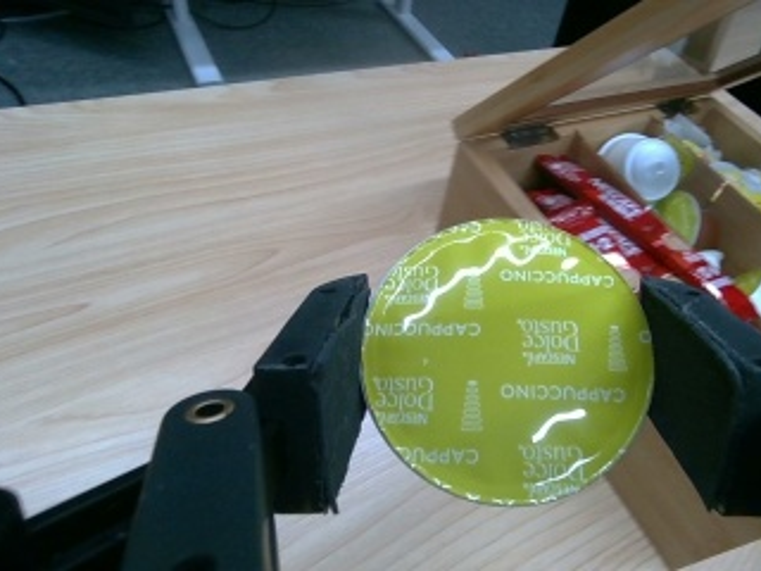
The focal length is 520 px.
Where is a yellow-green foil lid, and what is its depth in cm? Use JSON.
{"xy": [510, 367], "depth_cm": 8.0}
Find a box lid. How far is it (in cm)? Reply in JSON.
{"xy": [631, 41], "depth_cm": 18.4}
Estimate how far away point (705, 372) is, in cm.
7.3
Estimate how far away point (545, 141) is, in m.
0.307
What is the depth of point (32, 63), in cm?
131.8
